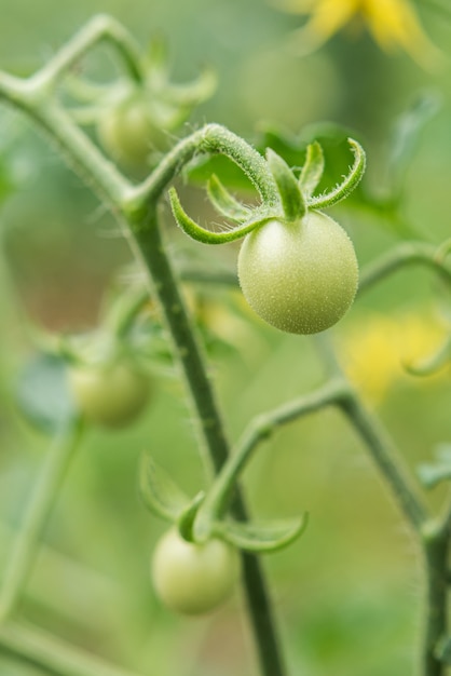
Question: If you measured the tomato calyx seen at <286, 192> with a tape, what would you get along its longest side?
Answer: About 2.0 cm

Question: In the real world, how wide is the small green tomato seen at <299, 273>?
Answer: About 1.2 cm

Question: From the tomato calyx seen at <286, 192>, how far is the small green tomato seen at <299, 273>?
Answer: About 0.8 cm

